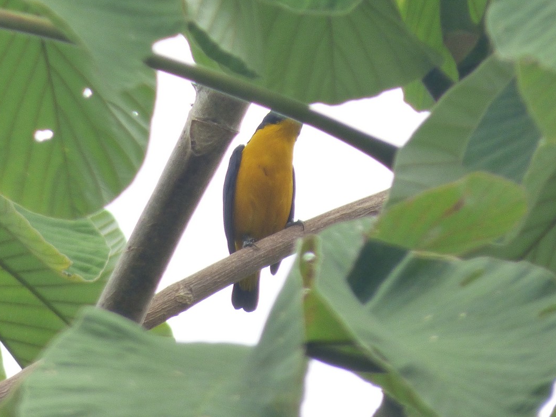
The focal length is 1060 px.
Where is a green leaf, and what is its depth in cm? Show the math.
Position in the image: (454, 215)
Endpoints: (369, 236), (525, 199)
Apparent size = √((525 - 369)² + (236 - 199)²) = 160 px
True size ≈ 6.9 cm
Depth = focal length · true size / apparent size = 1060 · 6.9 / 160 = 45.7 cm
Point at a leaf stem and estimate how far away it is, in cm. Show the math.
Position in the image: (279, 105)
Endpoints: (150, 56), (394, 152)
Apparent size = √((394 - 150)² + (152 - 56)²) = 262 px
True size ≈ 13.6 cm
Depth = focal length · true size / apparent size = 1060 · 13.6 / 262 = 55.0 cm
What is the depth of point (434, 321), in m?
0.450
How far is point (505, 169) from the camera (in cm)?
50.5
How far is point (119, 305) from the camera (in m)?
0.723
